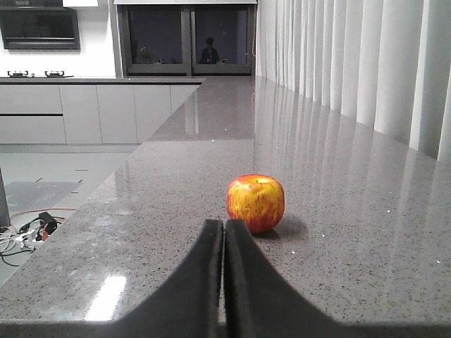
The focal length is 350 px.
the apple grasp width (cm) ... 7.0
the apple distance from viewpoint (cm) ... 39.7
